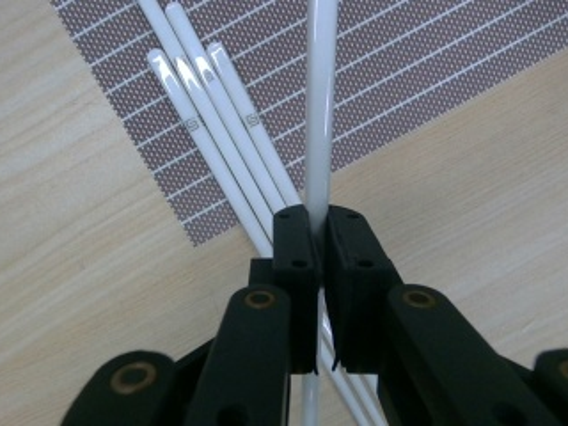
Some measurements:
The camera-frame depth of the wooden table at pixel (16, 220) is 0.169 meters.
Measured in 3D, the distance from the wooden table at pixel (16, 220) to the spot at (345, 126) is 0.150 meters.
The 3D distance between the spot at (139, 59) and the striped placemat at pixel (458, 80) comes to 0.139 meters.
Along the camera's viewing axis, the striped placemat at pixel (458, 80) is 0.170 meters out.
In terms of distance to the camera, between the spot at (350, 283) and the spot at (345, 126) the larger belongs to the spot at (345, 126).
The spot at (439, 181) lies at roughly 0.176 meters from the camera.
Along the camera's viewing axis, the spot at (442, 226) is 0.179 meters out.
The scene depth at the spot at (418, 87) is 0.169 meters.
